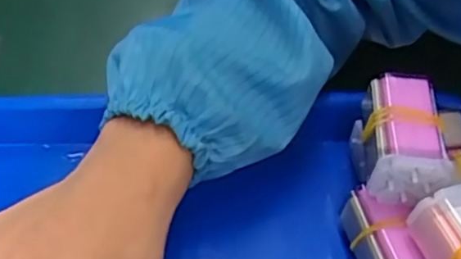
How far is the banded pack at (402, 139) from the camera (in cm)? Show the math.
Edge pixels: (409, 76), (409, 206)
True span ≈ 6.7 cm
Apparent span = 206 − 76 = 130 px
Focal length ≈ 610 px
Distance = focal length × true span / apparent span = 610 × 6.7 / 130 = 31.4 cm
